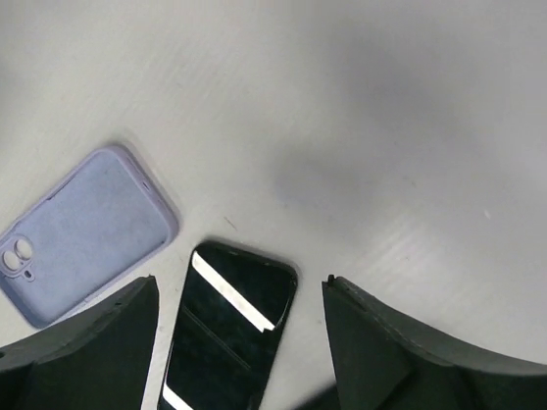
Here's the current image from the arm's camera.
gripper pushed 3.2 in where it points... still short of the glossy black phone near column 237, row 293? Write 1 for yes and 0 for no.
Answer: 0
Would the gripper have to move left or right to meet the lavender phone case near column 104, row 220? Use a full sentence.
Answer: The side of the gripper that the lavender phone case near column 104, row 220 is on is the left.
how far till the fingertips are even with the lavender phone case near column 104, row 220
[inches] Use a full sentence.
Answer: Along the gripper's pointing direction, the lavender phone case near column 104, row 220 lies ahead of the fingertips by 3.6 in.
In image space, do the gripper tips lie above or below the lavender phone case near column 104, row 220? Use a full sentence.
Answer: In the image, the gripper tips are below the lavender phone case near column 104, row 220.
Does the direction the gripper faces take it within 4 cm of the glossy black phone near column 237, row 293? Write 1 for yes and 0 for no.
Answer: 0
